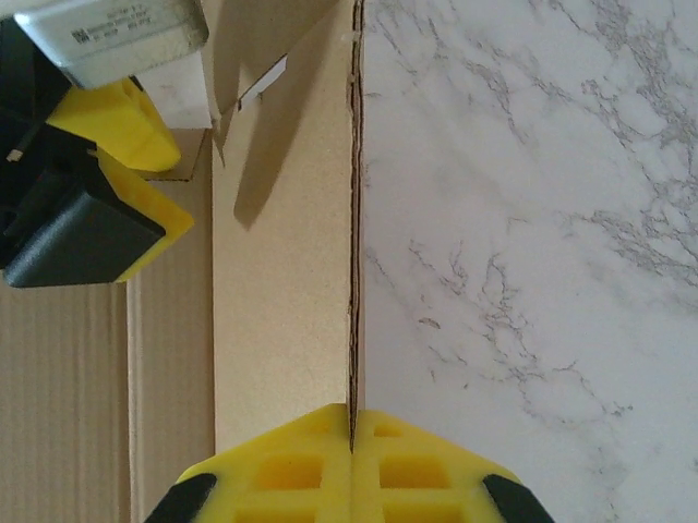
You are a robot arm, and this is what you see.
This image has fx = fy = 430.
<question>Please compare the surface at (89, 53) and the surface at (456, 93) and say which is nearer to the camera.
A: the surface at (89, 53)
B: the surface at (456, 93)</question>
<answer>A</answer>
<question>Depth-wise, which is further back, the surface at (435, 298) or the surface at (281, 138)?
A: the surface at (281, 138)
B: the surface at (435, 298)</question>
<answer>B</answer>
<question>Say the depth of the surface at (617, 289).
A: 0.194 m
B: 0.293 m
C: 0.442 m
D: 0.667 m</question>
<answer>B</answer>
